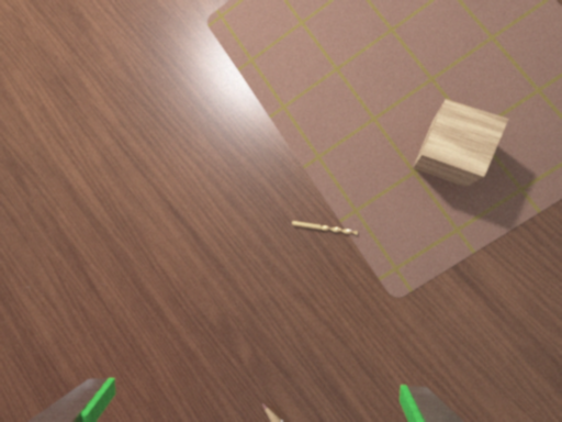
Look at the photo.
The gripper is lined up with the drill bit at (x=323, y=228) once it moves 3.8 cm to the right and 1.2 cm up.
Getting the TCP in line with the cube at (x=460, y=143) takes 12.6 cm to the right and 8.0 cm up.
In camera coordinates, the cube at (x=460, y=143) has a depth of 24.8 cm.
The fingertips would draw even with the drill bit at (x=323, y=228) after a forward move of 18.7 cm.
Measured along the approach axis, the fingertips are short of point (x=346, y=115) by 21.2 cm.
You point straight at point (x=152, y=103) after moving 12.1 cm to the left and 11.8 cm up.
